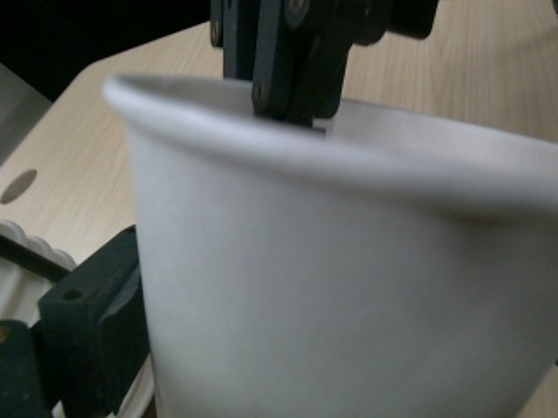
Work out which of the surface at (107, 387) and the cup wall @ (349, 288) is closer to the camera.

the cup wall @ (349, 288)

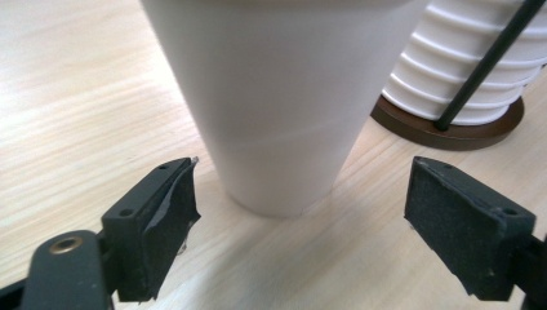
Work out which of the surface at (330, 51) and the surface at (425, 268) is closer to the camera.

the surface at (330, 51)

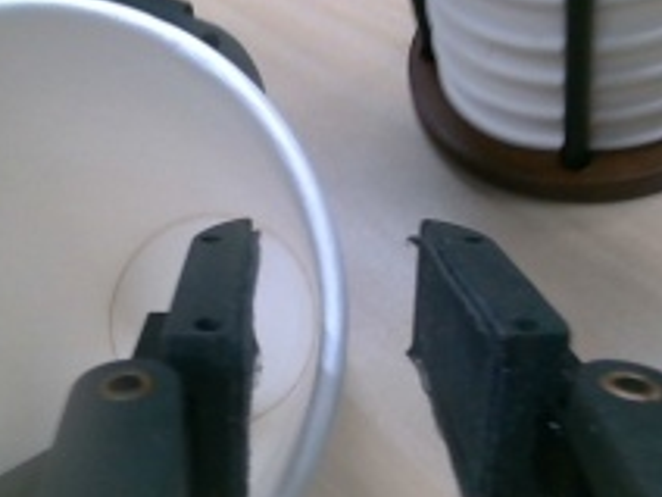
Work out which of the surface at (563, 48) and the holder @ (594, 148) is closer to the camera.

the surface at (563, 48)

